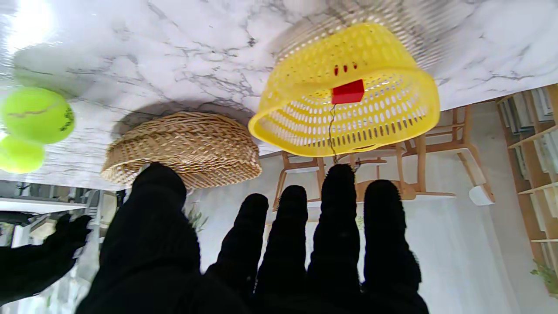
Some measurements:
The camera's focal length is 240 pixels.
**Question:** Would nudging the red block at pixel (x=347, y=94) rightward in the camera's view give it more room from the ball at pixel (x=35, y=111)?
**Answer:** Yes

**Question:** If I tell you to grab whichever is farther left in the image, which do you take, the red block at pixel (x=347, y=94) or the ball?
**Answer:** The ball

